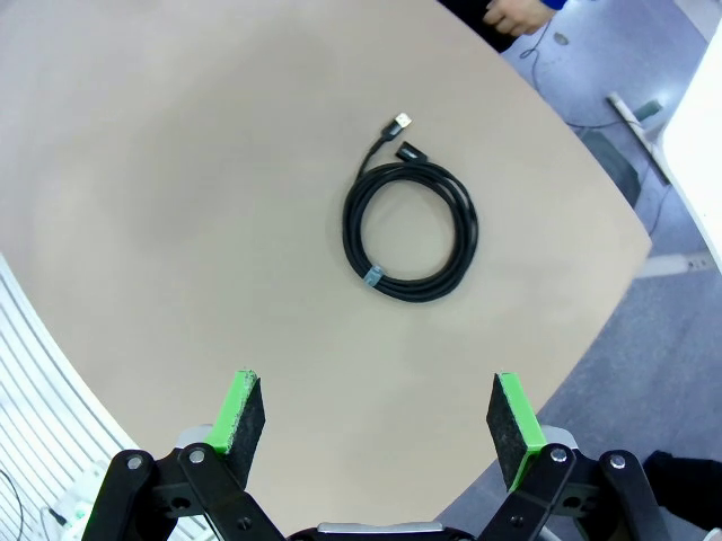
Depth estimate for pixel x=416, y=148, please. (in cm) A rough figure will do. about 41 centimetres
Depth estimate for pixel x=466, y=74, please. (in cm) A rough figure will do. about 43 centimetres
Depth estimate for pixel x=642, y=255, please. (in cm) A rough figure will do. about 45 centimetres
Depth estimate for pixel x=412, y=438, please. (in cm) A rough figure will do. about 39 centimetres
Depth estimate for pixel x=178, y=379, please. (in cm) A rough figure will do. about 36 centimetres
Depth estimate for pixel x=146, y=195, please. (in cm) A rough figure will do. about 37 centimetres
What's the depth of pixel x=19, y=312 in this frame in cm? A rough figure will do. about 46 centimetres
